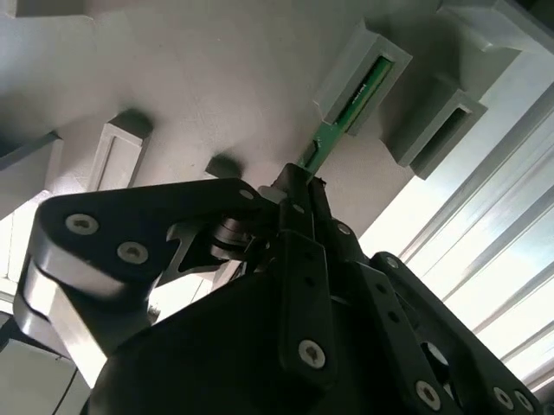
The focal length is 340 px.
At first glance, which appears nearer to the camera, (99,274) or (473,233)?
(99,274)

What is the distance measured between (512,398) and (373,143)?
108 mm

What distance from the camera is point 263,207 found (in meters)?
0.12

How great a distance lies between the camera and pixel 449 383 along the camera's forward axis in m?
0.09

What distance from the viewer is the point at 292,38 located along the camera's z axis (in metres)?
0.14

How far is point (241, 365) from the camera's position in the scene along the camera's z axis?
2.55 inches

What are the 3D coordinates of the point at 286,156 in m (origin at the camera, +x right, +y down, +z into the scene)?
(0.005, -0.023, 0.165)

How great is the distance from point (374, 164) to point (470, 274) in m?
0.10

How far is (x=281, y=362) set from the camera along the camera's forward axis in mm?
61

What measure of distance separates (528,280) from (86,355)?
0.23m

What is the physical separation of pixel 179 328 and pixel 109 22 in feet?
0.43

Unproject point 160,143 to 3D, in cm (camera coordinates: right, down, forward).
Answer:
(-5.5, -2.9, 16.5)

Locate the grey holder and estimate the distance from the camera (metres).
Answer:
[347, 71], 0.131 metres

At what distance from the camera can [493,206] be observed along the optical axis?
17.9cm

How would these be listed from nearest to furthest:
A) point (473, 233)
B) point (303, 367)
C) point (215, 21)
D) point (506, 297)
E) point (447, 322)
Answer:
1. point (303, 367)
2. point (447, 322)
3. point (215, 21)
4. point (473, 233)
5. point (506, 297)

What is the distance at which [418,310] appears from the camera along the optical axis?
0.355 feet

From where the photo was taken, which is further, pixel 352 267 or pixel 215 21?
pixel 215 21

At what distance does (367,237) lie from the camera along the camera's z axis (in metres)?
0.19
